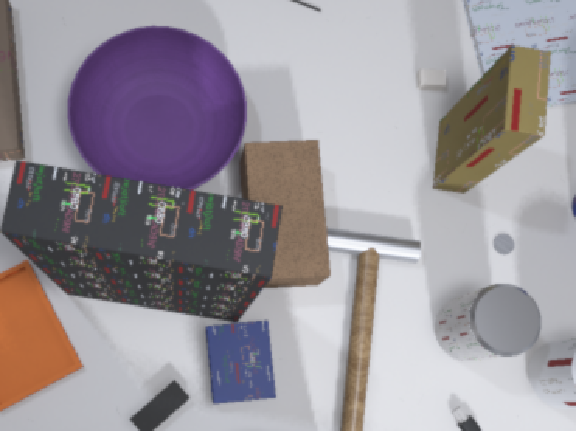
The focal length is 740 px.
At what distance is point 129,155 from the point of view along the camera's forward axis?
2.775 feet

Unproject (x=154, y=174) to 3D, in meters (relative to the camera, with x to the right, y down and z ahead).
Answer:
(-0.153, -0.048, 0.841)

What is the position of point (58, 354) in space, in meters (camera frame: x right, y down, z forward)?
(-0.252, 0.152, 0.781)

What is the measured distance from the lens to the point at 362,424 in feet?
2.606

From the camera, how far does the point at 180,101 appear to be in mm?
872

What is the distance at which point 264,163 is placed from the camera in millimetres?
796

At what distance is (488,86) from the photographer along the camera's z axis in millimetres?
772

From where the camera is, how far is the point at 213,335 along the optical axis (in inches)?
30.97

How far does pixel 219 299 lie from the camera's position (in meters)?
0.666

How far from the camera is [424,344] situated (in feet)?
2.780

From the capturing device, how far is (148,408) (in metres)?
0.768

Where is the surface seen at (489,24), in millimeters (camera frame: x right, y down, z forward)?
(244, -232, 947)

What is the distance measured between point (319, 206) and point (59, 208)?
0.343m
